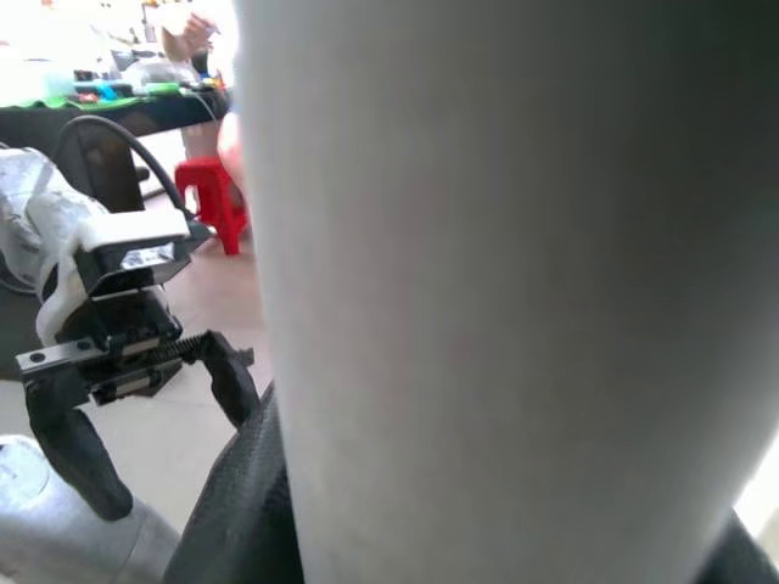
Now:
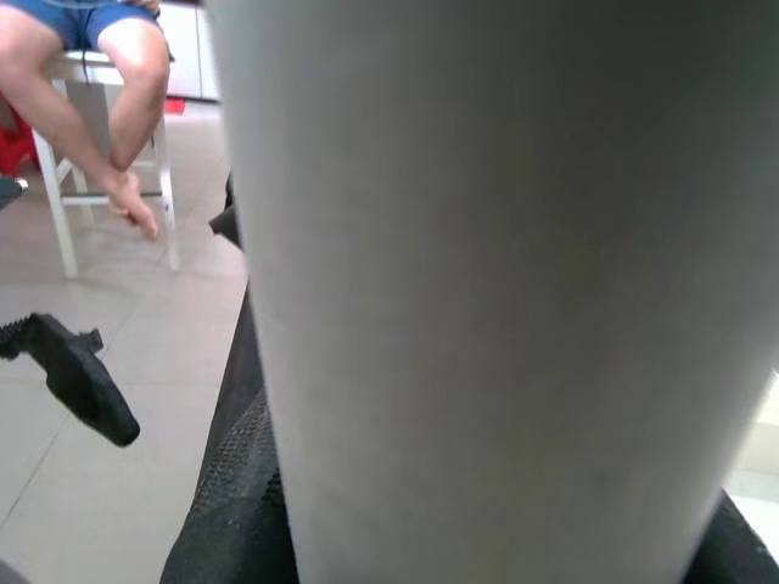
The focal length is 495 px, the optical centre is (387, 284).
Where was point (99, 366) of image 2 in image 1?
[248, 378]
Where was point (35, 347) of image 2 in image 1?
[207, 357]
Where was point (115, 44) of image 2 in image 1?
hidden
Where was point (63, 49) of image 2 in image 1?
hidden
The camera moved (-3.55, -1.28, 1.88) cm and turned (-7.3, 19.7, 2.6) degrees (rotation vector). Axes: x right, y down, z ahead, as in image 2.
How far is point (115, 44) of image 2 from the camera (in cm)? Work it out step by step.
In image 1: hidden, so can't triangulate
Depth by eye ≈ 112.9 cm
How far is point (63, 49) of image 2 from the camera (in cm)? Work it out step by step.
In image 1: hidden, so can't triangulate
Depth by eye ≈ 111.0 cm
